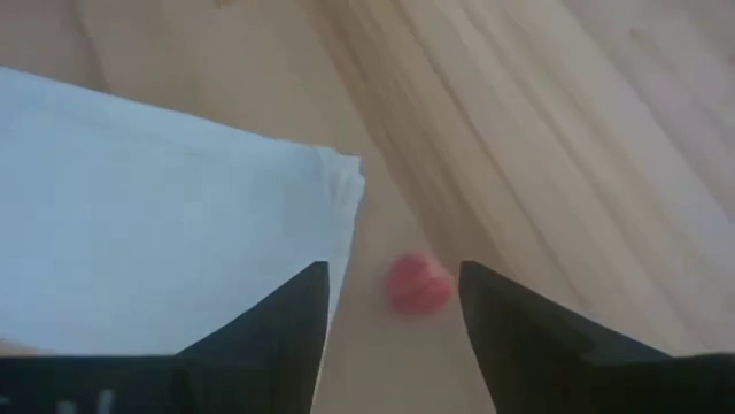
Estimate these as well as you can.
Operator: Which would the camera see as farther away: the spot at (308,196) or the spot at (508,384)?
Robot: spot at (308,196)
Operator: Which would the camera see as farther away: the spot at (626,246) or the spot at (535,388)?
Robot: spot at (626,246)
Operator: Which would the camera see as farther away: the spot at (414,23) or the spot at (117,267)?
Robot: spot at (414,23)
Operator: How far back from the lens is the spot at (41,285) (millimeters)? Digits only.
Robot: 162
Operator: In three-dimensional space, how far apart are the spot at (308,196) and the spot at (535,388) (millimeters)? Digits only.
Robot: 124
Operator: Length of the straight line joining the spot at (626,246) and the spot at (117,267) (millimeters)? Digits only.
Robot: 241
